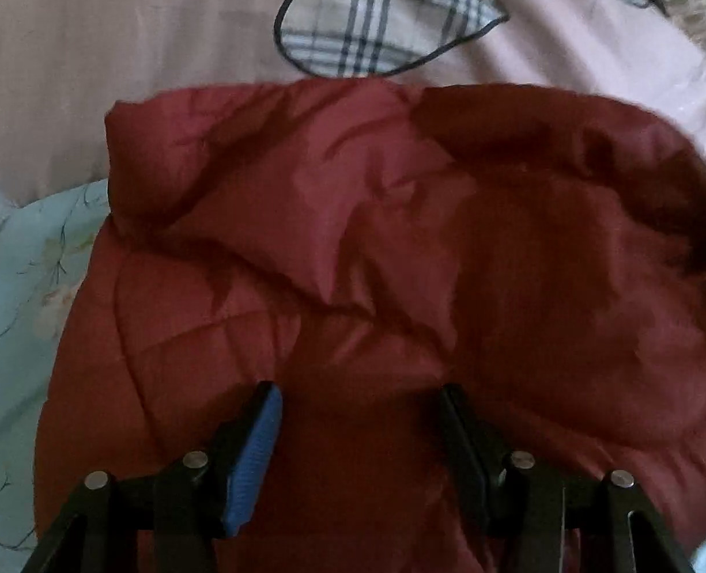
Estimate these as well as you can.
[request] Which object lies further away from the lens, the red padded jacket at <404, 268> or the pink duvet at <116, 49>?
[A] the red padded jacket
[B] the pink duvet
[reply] B
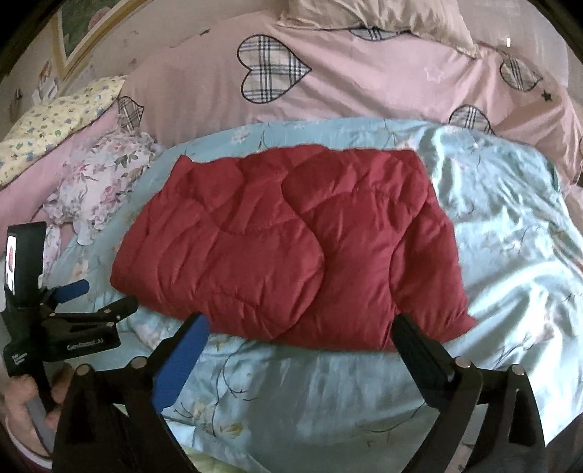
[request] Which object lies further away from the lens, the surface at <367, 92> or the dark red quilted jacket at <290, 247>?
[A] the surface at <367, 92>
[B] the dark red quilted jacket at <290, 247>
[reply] A
